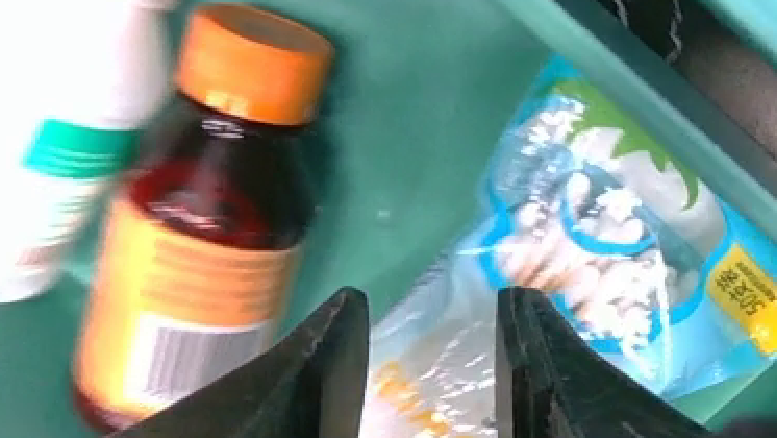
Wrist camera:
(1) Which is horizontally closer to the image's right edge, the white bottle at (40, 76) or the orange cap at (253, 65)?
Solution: The orange cap
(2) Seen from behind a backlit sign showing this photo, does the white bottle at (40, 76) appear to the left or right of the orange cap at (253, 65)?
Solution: Right
